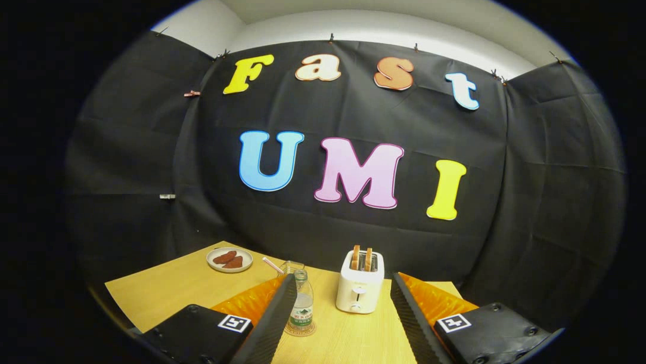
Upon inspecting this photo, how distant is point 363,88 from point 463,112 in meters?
0.486

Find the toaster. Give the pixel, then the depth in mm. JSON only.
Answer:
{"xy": [360, 287], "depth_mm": 405}

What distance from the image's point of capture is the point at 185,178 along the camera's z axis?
0.949 m

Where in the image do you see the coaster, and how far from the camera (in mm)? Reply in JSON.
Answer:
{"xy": [300, 330], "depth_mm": 321}

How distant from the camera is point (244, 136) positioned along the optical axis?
885 millimetres

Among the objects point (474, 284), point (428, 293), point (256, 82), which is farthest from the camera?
point (256, 82)

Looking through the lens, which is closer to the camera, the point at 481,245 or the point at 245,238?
the point at 481,245

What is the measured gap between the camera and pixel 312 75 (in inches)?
33.08

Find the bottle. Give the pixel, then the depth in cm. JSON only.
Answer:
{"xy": [301, 304], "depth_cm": 32.8}

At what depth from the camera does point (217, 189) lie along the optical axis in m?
0.924

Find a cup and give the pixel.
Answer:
[291,267]

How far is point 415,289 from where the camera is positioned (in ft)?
0.317

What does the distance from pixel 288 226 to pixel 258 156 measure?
15.19 inches

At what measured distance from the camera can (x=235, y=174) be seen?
894mm

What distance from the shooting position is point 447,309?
6.5 cm

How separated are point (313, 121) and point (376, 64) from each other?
1.563 ft

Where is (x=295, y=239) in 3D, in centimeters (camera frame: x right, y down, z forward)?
(-12.3, 28.3, 81.0)

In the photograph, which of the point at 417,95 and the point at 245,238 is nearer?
the point at 417,95

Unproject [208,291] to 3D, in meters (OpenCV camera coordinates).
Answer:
(-0.386, 0.383, 0.449)

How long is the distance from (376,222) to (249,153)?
0.669 metres

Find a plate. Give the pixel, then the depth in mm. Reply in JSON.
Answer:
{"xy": [229, 259], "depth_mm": 670}

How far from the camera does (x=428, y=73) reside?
28.61 inches

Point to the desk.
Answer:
[341, 356]
